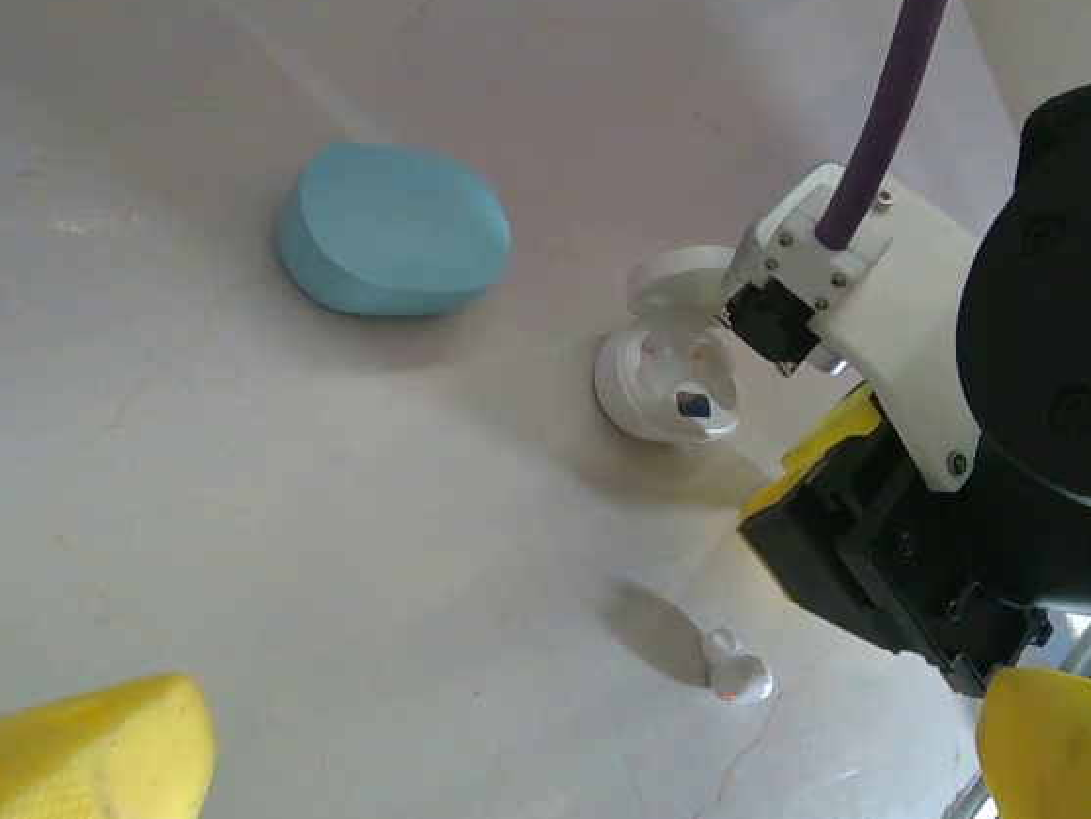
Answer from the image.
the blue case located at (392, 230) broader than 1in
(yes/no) Yes
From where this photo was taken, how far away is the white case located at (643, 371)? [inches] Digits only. 10
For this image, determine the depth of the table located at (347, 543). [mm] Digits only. 186
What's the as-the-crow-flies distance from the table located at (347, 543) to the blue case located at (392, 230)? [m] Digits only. 0.08
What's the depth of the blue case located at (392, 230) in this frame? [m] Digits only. 0.19
